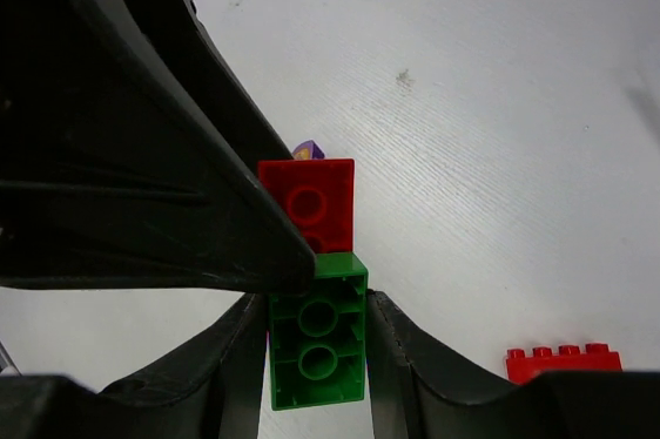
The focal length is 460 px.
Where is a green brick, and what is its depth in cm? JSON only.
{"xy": [317, 342], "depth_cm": 14.5}
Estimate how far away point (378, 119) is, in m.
0.378
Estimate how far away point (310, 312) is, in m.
0.146
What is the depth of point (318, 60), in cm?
40.8
